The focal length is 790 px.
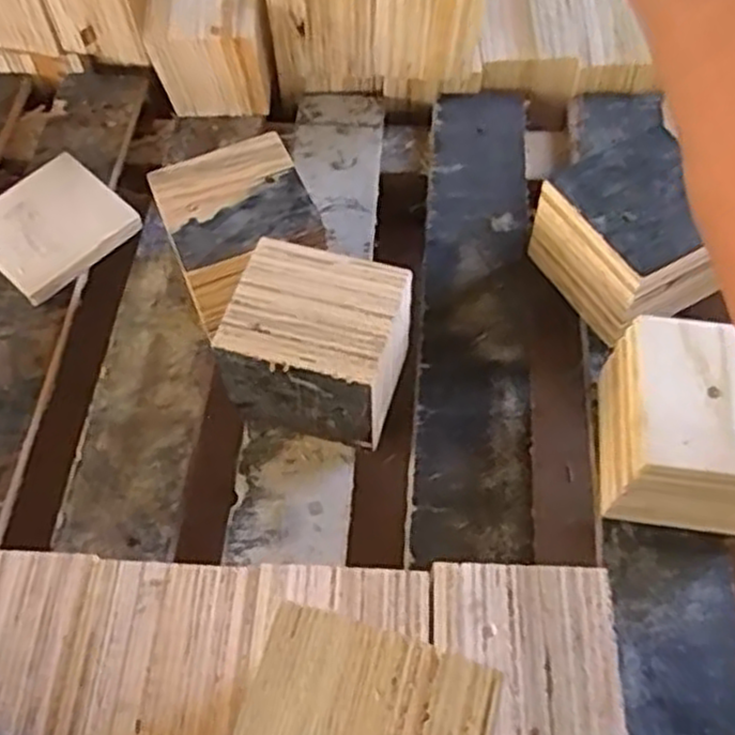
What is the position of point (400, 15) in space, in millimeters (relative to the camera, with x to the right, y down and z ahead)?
(23, -252, 558)

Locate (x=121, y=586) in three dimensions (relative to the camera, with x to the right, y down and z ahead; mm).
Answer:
(-112, 100, 360)

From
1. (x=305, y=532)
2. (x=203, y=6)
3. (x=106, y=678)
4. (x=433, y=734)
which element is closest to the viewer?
(x=433, y=734)

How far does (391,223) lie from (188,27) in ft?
0.666

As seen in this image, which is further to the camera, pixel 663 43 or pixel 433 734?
pixel 433 734

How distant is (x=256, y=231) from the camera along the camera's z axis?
475 millimetres

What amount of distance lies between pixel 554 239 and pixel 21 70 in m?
0.470

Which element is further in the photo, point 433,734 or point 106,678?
point 106,678

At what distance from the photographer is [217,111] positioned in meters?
0.611

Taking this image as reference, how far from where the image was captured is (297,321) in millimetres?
426

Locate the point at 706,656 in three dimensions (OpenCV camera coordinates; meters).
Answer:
(0.176, 0.150, 0.431)

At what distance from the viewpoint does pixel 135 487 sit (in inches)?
18.87

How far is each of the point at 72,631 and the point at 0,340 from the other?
253mm

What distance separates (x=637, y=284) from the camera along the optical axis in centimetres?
45.9

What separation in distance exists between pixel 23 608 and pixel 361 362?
0.197 m

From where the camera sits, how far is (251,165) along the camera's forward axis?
19.58 inches

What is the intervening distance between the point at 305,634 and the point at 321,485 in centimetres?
21.8

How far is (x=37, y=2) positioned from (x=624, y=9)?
1.528 feet

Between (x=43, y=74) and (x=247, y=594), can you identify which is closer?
(x=247, y=594)

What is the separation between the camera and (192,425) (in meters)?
0.497

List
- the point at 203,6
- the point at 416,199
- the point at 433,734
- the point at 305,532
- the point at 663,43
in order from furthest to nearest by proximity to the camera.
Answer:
the point at 416,199, the point at 203,6, the point at 305,532, the point at 433,734, the point at 663,43

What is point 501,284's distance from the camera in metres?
0.543

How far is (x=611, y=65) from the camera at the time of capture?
2.043ft
